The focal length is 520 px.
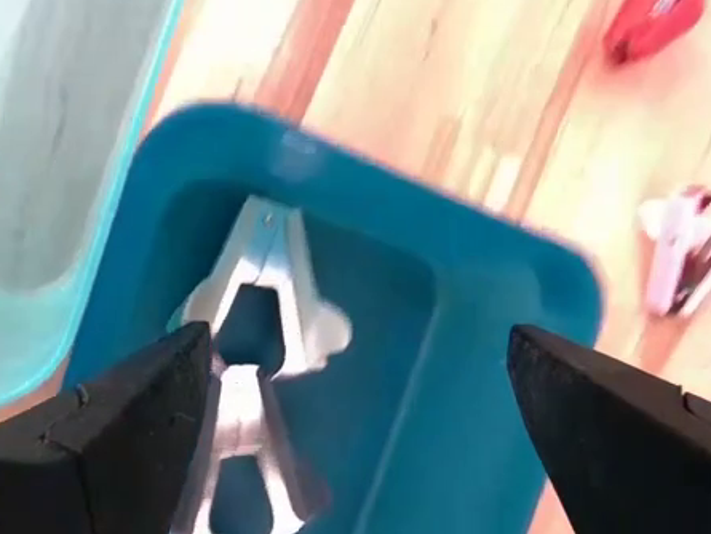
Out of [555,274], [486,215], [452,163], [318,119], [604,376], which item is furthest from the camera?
[452,163]

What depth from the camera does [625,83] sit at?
0.754 ft

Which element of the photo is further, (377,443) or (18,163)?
(377,443)

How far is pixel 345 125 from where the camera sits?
18.5cm

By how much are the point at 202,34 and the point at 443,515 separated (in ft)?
0.574

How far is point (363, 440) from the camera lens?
20.1 centimetres

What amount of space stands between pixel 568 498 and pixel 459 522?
0.085 meters

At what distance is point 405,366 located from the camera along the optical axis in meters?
0.204

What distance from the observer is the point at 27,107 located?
0.478ft

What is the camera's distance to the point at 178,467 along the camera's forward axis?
8.6 cm

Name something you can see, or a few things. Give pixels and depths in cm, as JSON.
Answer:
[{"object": "teal bin", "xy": [504, 278], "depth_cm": 17.3}, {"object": "silver stapler remover", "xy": [296, 330], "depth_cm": 15.4}]

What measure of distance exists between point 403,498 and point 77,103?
0.175 metres

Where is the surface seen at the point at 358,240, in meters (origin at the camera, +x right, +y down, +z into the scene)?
(0.001, -0.010, 0.190)

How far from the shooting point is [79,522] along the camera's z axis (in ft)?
0.184

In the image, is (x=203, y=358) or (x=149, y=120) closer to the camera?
(x=203, y=358)

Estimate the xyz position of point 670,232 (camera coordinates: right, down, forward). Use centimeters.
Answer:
(13.5, -1.5, 23.2)

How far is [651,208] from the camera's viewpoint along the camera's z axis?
236 mm

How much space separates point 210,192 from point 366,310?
7.1 cm
